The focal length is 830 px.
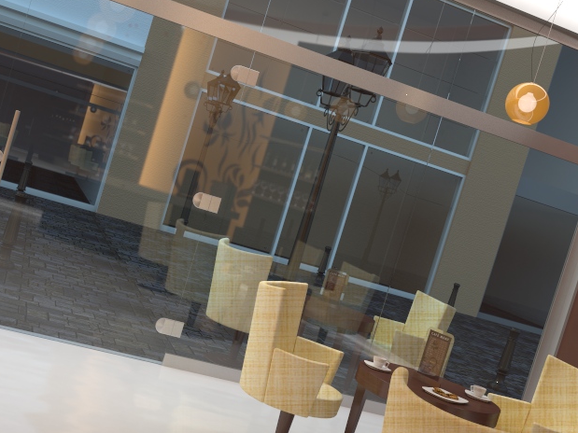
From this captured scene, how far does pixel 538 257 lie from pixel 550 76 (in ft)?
5.03

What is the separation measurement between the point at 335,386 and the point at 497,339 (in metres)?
1.50

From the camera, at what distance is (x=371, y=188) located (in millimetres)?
6659

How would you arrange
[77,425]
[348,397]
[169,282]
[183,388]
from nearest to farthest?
[77,425] → [183,388] → [169,282] → [348,397]

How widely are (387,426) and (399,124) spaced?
398 centimetres

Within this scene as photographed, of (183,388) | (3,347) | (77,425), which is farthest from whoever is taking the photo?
(183,388)

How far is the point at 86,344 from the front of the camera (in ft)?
20.1

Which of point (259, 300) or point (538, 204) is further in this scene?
point (538, 204)

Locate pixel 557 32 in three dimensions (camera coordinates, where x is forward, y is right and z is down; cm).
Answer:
(697, 223, -153)

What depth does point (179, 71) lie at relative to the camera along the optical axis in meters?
6.11

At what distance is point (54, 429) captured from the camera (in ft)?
14.1

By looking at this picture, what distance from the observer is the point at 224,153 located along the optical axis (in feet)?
20.6

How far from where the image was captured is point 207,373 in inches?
253

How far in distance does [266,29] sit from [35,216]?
221 cm

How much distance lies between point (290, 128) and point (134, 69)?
1.26 m

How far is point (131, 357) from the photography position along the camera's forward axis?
6.24m

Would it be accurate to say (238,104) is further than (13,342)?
Yes

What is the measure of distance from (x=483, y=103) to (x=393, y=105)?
0.80 meters

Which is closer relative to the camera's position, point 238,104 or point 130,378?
point 130,378

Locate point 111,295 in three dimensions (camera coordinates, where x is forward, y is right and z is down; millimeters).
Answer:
(6147, -1327, 590)

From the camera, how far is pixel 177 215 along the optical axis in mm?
6225

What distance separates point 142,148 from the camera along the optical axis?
20.0 ft

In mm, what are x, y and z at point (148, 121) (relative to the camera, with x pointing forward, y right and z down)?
(6084, -1033, -698)
